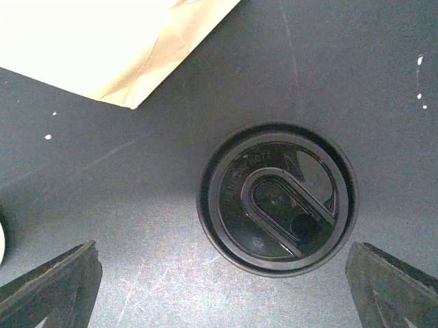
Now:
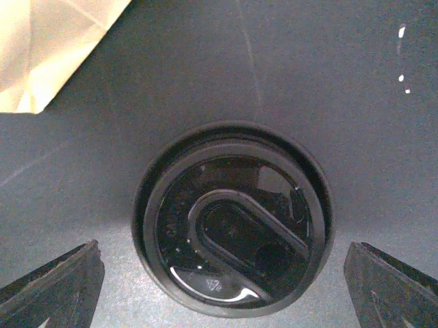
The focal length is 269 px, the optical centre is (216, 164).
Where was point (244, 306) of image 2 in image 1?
[281, 260]
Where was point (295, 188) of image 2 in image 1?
[326, 170]
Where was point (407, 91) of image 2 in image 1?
[424, 106]
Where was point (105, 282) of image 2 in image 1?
[166, 244]
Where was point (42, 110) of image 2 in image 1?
[136, 107]
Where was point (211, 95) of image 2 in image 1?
[263, 102]
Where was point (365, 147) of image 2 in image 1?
[386, 150]
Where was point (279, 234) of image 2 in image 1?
[312, 205]
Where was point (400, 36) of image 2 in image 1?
[419, 63]
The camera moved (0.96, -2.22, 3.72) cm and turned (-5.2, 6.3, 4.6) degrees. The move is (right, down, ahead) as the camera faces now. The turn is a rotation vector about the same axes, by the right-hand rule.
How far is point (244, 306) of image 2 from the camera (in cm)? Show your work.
In image 1: (281, 260)
Lens distortion: small
With the camera's turn undone = (281, 260) rotated by (5.2, -6.3, -4.6) degrees = (255, 228)
Parallax in y = 228 - 306 = -78 px
Pixels from centre = 228 - 164 = 64 px
Depth = (focal length * move down - pixels from centre * move ahead) / parallax = (269 * (-2.22) - 64 * 3.72) / (-78) = (-597.18 - 238.08) / (-78) = -835.26 / (-78) = 10.7 cm
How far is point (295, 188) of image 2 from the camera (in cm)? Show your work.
In image 1: (326, 170)
Lens distortion: small
With the camera's turn undone = (326, 170) rotated by (5.2, -6.3, -4.6) degrees = (292, 138)
Parallax in y = 138 - 188 = -50 px
Pixels from centre = 138 - 164 = -26 px
Depth = (focal length * move down - pixels from centre * move ahead) / parallax = (269 * (-2.22) - (-26) * 3.72) / (-50) = (-597.18 - (-96.72)) / (-50) = -500.46 / (-50) = 10.0 cm
